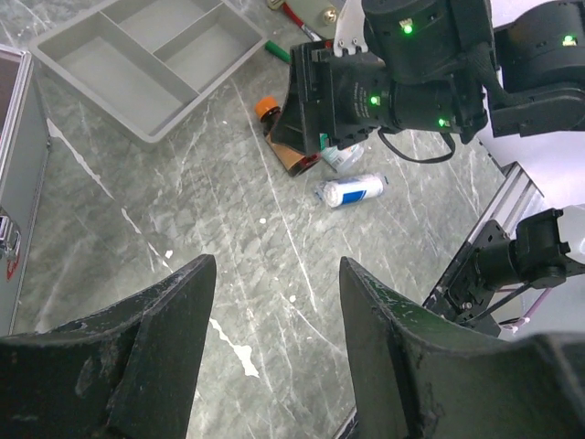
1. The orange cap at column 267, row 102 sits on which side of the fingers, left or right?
left
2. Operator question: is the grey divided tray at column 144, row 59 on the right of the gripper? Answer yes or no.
no
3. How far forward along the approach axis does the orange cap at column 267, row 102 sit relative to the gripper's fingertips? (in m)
0.308 m
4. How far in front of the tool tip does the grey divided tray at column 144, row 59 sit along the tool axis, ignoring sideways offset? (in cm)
30.6 cm
